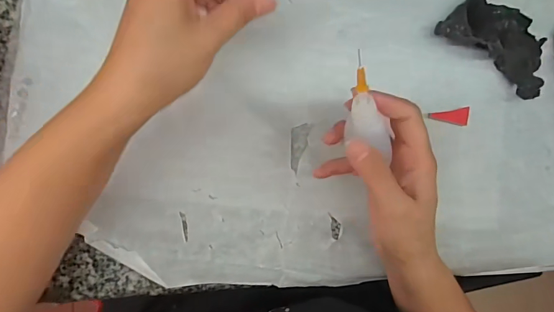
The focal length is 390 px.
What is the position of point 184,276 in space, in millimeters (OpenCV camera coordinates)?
(-70, 93, 313)

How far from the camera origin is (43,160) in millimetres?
210

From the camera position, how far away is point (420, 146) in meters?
0.24

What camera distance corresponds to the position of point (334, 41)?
322 mm

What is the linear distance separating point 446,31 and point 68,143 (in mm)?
283

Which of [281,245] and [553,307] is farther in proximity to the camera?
[553,307]

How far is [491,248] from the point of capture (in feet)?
1.05

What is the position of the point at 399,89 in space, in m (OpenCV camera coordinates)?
(0.106, -0.057, 0.324)

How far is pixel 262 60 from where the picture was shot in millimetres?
321

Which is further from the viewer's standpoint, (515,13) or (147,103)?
(515,13)

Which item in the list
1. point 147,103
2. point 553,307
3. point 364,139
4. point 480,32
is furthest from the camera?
point 553,307

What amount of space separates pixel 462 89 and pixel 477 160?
0.208ft

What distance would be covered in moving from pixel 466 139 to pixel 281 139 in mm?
159

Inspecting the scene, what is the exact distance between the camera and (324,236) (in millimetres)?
315

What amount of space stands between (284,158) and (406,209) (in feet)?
0.36

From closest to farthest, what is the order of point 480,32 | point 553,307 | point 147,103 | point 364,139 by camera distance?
point 147,103 → point 364,139 → point 480,32 → point 553,307

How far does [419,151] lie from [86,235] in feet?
0.82

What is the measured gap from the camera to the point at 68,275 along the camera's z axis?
311 mm

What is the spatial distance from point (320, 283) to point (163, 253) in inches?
4.97

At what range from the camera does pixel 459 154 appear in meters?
0.32

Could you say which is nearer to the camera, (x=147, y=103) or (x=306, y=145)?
(x=147, y=103)

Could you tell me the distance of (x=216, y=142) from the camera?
0.32 meters

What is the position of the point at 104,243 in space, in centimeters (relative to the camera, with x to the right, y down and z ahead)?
(-12.8, 6.6, 30.9)
